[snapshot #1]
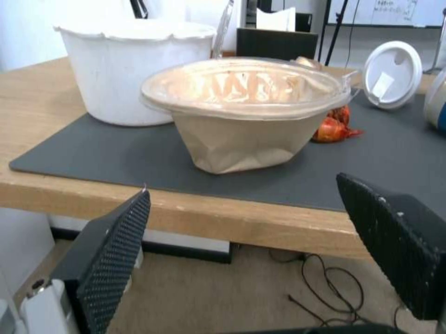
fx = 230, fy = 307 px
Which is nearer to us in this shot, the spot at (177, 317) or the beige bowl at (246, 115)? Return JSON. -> {"result": "beige bowl at (246, 115)"}
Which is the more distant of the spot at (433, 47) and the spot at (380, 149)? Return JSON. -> {"result": "spot at (433, 47)"}
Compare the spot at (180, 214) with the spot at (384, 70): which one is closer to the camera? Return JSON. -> {"result": "spot at (180, 214)"}
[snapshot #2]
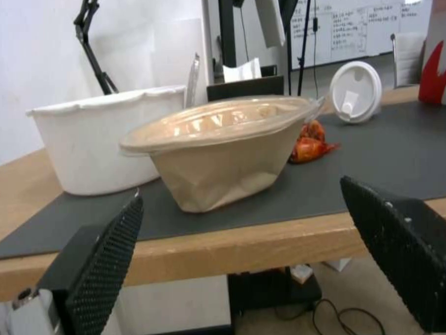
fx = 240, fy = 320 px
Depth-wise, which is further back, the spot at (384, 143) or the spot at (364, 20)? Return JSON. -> {"result": "spot at (364, 20)"}
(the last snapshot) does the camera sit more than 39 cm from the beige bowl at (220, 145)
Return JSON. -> {"result": false}
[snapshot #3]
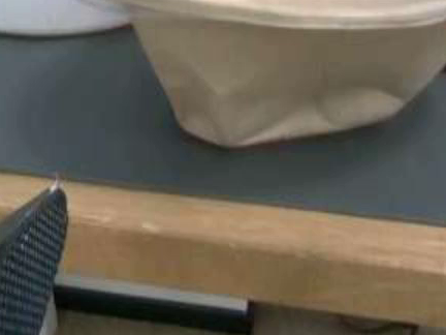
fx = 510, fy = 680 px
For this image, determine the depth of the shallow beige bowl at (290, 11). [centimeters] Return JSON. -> {"result_cm": 15.5}
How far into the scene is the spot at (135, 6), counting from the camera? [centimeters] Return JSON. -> {"result_cm": 16.3}
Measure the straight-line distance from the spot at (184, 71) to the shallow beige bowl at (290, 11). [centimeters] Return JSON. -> {"result_cm": 5.3}
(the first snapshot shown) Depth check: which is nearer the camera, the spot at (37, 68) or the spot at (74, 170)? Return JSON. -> {"result": "spot at (74, 170)"}
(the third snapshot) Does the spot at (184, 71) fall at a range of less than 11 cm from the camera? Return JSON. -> {"result": false}
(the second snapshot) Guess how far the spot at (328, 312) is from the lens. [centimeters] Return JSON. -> {"result_cm": 111.3}
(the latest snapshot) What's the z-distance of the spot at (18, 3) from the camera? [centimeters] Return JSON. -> {"result_cm": 28.4}
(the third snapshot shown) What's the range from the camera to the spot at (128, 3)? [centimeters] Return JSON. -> {"result_cm": 16.3}
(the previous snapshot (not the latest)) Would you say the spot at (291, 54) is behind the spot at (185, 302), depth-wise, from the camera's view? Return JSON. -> {"result": true}
